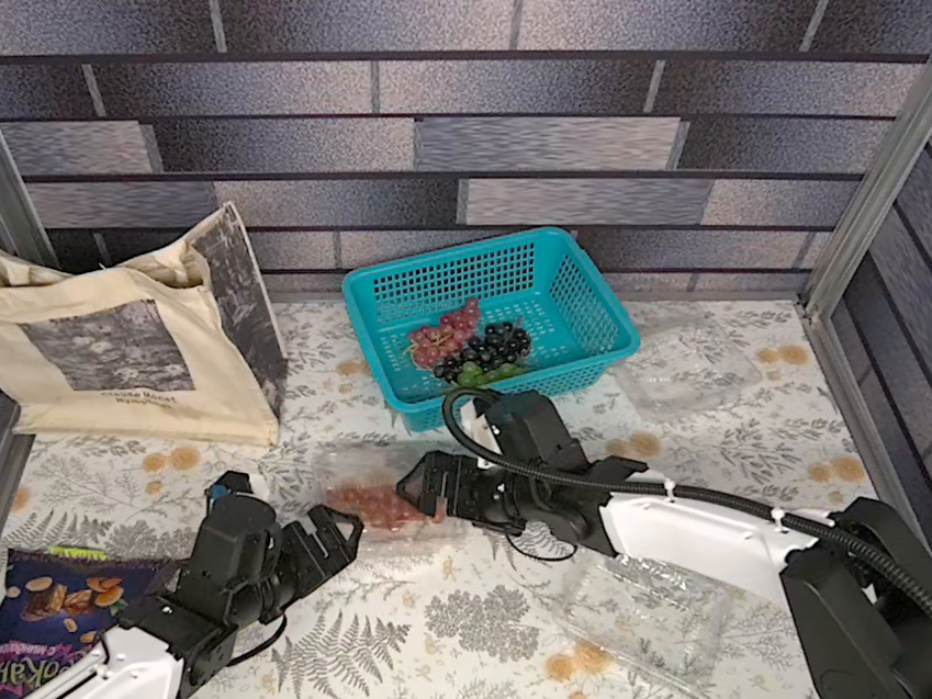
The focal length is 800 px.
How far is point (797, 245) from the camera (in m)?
1.21
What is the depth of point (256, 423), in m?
1.06
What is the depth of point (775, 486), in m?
1.03
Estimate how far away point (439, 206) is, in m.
1.16
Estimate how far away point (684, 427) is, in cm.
108.8
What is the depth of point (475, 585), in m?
0.94
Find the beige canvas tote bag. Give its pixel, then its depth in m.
(184, 340), 0.949 m
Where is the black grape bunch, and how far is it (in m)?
(498, 342), 1.133 m
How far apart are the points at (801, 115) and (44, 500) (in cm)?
110.0
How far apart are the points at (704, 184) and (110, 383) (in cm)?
86.0
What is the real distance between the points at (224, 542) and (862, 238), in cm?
101.1
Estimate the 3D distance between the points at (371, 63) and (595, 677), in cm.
77.1
